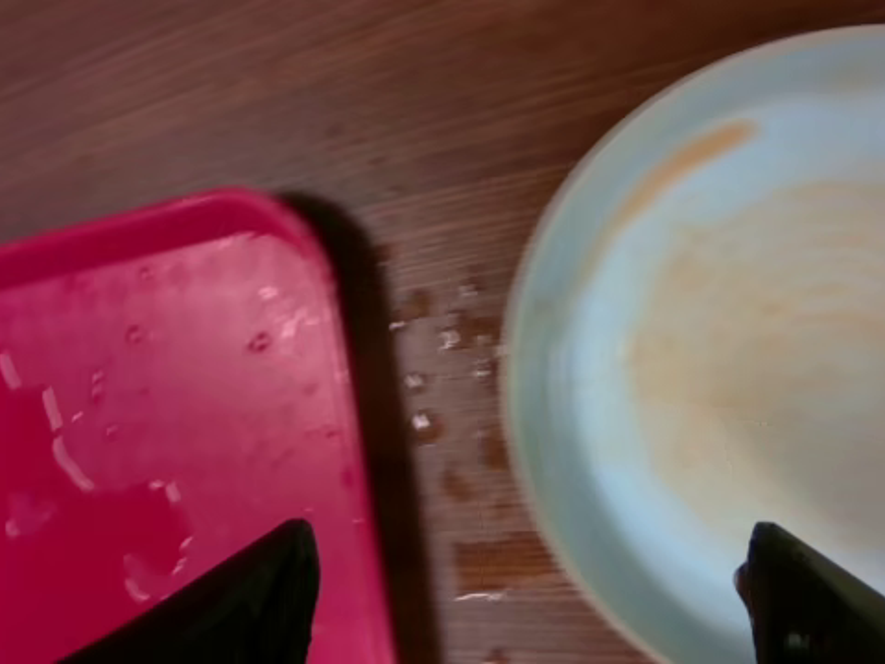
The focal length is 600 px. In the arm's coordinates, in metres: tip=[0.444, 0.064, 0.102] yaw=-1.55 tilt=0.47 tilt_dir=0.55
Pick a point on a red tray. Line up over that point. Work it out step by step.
Red tray: pixel (113, 425)
Where the gripper would land: (611, 427)
Error right in the image ≈ -0.219 m
Error up in the image ≈ -0.013 m
Image right, in the arm's axes = (cos(yaw), sin(yaw)) = (cos(-1.55), sin(-1.55)) = (0.021, -1.000)
Image up, in the arm's axes = (-sin(yaw), cos(yaw)) = (1.000, 0.021)
Move = error right * image right + error up * image up = -0.219 * (0.021, -1.000) + (-0.013) * (1.000, 0.021) = (-0.018, 0.219) m
Target = tip + move = (0.444, 0.064) + (-0.018, 0.219) = (0.426, 0.283) m
Length of the move = sqrt((-0.018)^2 + 0.219^2) = 0.220 m
Lined up before moving (within 0.02 m)? 0.220 >= 0.02, so no
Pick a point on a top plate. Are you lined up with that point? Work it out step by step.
Top plate: pixel (832, 316)
Where the gripper would land: (611, 427)
Error right in the image ≈ 0.068 m
Error up in the image ≈ 0.038 m
Image right, in the arm's axes = (cos(yaw), sin(yaw)) = (cos(-1.55), sin(-1.55)) = (0.021, -1.000)
Image up, in the arm's axes = (-sin(yaw), cos(yaw)) = (1.000, 0.021)
Move = error right * image right + error up * image up = 0.068 * (0.021, -1.000) + 0.038 * (1.000, 0.021) = (0.039, -0.067) m
Target = tip + move = (0.444, 0.064) + (0.039, -0.067) = (0.483, -0.003) m
Length of the move = sqrt(0.039^2 + (-0.067)^2) = 0.078 m
Lined up (within 0.02 m)? 0.078 >= 0.02, so no
